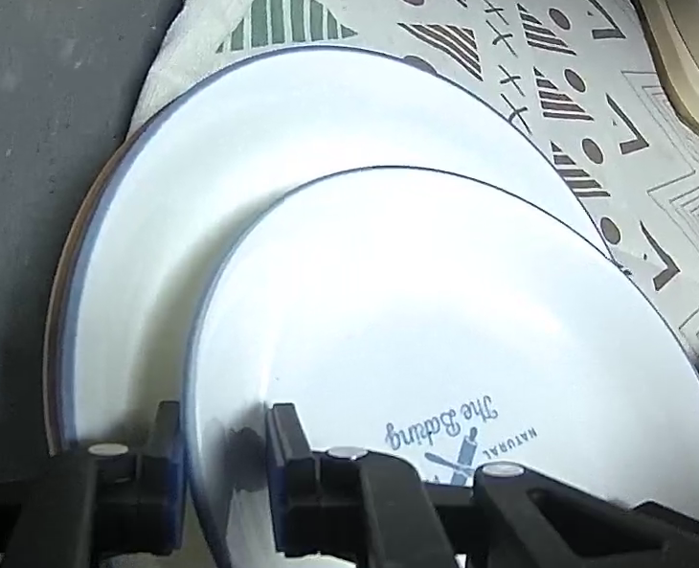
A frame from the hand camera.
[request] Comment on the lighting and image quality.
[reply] Bright light washes out parts of the white surfaces, and the image is slightly soft but still clear enough to make out printed details.
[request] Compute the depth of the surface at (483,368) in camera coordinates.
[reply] About 8.2 in.
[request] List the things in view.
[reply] There are two white plates, a patterned cloth, a dark grey surface, black gripper jaws and part of a tan object in the top right corner.
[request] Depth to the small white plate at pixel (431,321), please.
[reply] About 8.0 in.
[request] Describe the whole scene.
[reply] Two white plates with dark blue rims overlap on a pale cloth printed with geometric shapes, and a brown edge shows beneath the rear plate. Black gripper jaws reach in from the bottom, on either side of the front plate's rim. A plain dark grey surface is visible on the left.
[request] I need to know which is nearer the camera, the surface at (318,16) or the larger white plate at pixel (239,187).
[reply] The larger white plate at pixel (239,187).
